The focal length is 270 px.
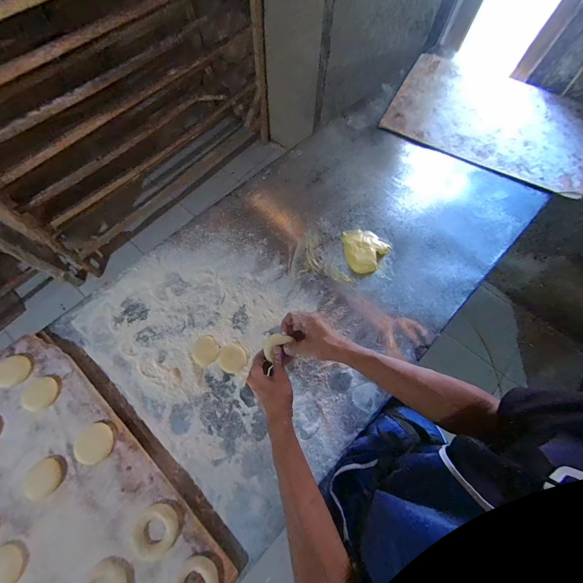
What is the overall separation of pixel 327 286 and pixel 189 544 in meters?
0.535

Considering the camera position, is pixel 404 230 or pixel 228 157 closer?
pixel 404 230

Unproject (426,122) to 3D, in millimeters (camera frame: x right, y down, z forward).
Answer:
(429, -535, 863)

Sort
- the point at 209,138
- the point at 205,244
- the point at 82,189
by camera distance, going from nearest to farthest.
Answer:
1. the point at 205,244
2. the point at 82,189
3. the point at 209,138

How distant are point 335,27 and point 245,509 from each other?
70.67 inches

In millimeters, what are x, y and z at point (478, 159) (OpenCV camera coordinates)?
(577, -408, 837)

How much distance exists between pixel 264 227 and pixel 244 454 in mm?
511

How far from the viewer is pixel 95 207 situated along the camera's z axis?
1.546 meters

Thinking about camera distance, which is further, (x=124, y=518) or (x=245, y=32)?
(x=245, y=32)

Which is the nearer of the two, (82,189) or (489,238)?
(489,238)

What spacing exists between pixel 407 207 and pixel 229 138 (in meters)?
1.670

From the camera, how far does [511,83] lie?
42.10 inches

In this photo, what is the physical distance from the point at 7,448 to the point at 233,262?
1.774 ft

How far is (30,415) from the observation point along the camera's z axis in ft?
1.662

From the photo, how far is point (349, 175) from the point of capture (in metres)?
0.780

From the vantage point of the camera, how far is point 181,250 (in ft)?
2.200

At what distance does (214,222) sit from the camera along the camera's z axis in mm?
705

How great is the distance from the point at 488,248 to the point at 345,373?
0.517 metres

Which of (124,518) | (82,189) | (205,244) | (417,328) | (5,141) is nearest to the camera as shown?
(124,518)

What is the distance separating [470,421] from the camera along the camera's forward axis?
1.335 feet

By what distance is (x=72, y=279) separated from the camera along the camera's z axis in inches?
58.70

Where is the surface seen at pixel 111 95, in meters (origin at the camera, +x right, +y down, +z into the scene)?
(-0.926, -1.011, 1.399)

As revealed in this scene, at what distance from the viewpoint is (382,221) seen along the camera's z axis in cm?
72.8
